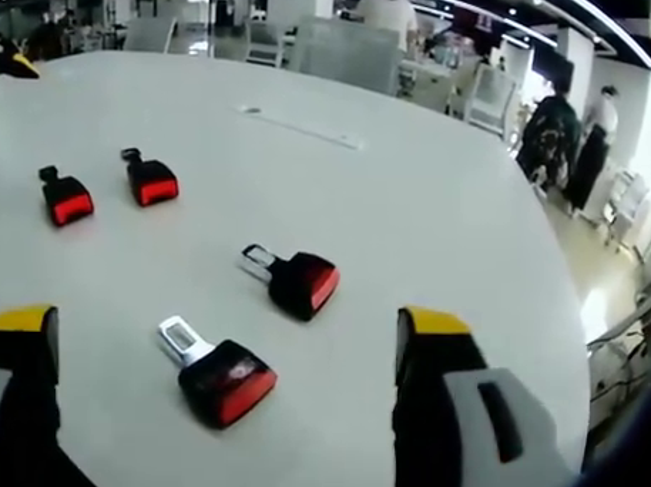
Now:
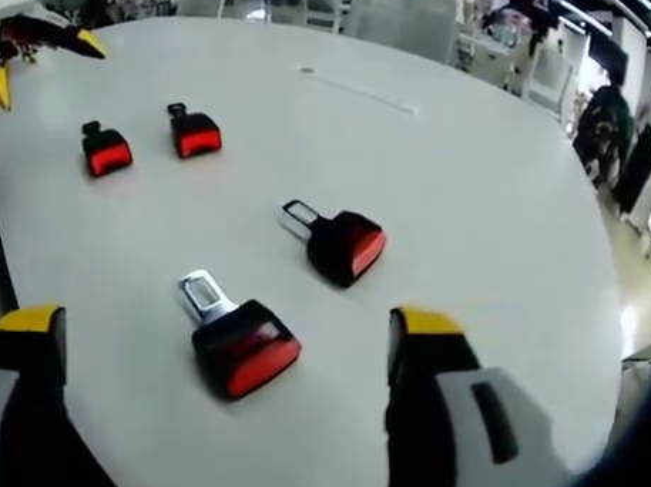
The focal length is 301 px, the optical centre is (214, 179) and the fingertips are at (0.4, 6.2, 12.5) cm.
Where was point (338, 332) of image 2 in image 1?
[305, 362]
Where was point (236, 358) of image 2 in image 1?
[222, 390]
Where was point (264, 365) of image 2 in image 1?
[247, 394]
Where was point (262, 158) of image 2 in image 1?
[217, 204]
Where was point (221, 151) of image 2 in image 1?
[178, 198]
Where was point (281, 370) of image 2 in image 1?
[261, 398]
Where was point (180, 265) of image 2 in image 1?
[154, 312]
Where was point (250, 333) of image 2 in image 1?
[230, 368]
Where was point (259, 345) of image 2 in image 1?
[241, 377]
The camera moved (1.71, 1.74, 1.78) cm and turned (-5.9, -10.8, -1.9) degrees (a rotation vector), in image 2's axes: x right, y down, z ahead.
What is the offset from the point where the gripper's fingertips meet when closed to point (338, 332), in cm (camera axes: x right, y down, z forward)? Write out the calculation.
Same point in image 1: (305, 362)
Lens distortion: too large to triangulate
Estimated depth ≈ 16.5 cm
Right of the camera ≈ 8.0 cm
Down from the camera ≈ 9.9 cm
From the fingertips = (right, down, depth) − fingertips = (8.0, 9.9, 16.5) − (0.4, 6.2, 12.5) = (7.6, 3.7, 4.0) cm
Between the fingers? no
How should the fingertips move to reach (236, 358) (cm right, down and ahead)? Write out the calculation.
Same point in image 1: (222, 390)
Lens distortion: too large to triangulate
Estimated depth ≈ 13.1 cm
Right of the camera ≈ 1.1 cm
Down from the camera ≈ 8.9 cm
From the fingertips = (right, down, depth) − fingertips = (1.1, 8.9, 13.1) − (0.4, 6.2, 12.5) = (0.7, 2.7, 0.6) cm
Between the fingers? no
